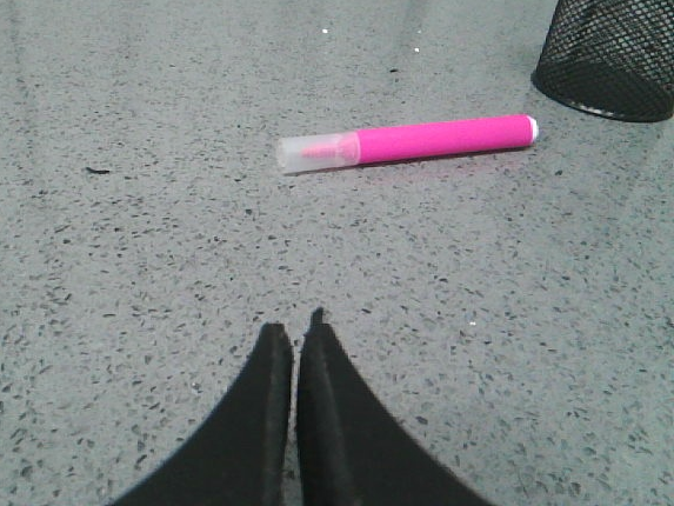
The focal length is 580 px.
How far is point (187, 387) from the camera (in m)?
0.159
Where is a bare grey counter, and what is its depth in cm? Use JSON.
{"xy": [133, 237], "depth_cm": 20.9}
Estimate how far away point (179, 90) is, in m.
0.311
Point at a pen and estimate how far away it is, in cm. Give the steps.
Pixel: (408, 142)
Edges: (405, 125), (409, 159)
Size in pixels = √((409 - 405)² + (159 - 125)²) = 34 px
Real size ≈ 1.6 cm
Depth = focal length × real size / size in pixels = 580 × 1.6 / 34 = 27.3 cm
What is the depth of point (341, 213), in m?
0.231
